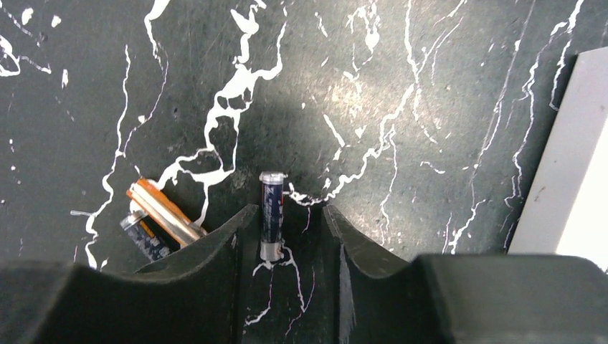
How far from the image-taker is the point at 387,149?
0.150m

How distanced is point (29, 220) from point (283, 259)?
0.410 ft

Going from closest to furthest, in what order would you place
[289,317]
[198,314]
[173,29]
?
1. [198,314]
2. [173,29]
3. [289,317]

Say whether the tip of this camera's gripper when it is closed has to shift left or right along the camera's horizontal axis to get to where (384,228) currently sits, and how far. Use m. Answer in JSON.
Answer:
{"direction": "right", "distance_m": 0.048}

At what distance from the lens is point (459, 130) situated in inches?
5.91

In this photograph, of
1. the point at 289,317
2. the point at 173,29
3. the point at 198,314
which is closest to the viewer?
the point at 198,314

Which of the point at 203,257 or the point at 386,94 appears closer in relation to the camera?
the point at 203,257

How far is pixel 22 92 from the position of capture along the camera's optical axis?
0.139 meters

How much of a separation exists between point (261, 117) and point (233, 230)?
6.0 cm

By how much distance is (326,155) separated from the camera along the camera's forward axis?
150 millimetres

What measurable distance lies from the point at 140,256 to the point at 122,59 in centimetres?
9.4

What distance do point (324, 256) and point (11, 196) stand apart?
15.1 cm

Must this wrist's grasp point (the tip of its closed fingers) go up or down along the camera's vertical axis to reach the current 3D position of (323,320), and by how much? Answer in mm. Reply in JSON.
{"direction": "down", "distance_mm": 60}

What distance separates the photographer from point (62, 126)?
5.59 inches

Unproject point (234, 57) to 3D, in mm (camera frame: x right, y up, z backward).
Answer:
(-32, 53, -140)

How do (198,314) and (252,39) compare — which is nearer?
(198,314)

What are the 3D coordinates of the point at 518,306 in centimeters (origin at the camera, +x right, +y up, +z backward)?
(2.2, -1.3, -3.1)

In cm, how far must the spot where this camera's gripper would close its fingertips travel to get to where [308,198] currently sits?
1.2

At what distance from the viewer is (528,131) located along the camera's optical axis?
0.152 metres

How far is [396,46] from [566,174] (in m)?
0.095

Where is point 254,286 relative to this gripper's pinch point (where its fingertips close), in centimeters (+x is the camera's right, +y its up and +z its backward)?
(-1.8, -4.0, -1.1)

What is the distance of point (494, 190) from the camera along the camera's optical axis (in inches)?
6.16

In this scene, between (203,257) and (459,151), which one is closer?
(203,257)

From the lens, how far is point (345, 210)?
0.154 metres

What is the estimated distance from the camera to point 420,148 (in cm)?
15.1

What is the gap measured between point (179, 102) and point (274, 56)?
0.158 feet

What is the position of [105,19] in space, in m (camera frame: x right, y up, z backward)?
(-0.087, 0.068, -0.135)
